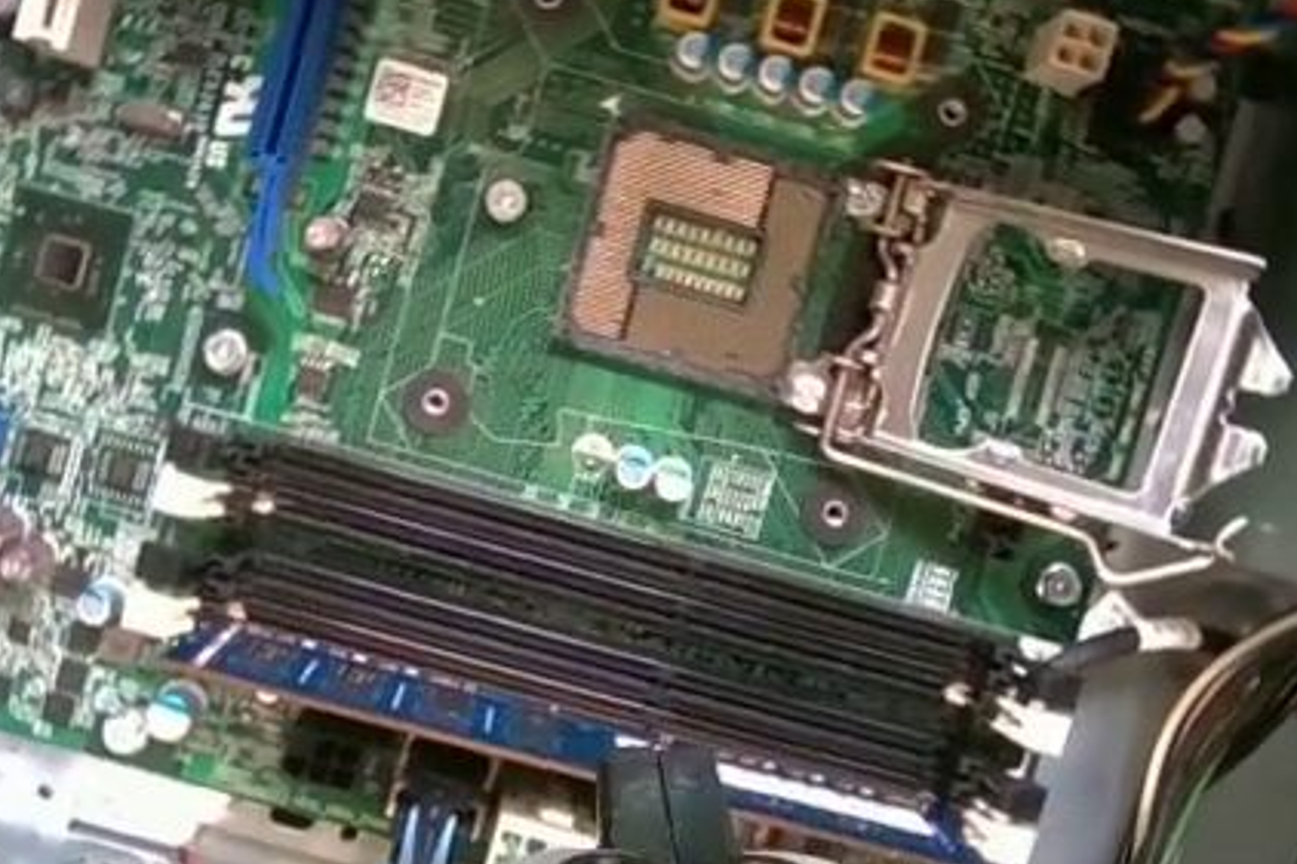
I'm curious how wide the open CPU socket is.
1.6 in
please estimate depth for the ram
7.7 in
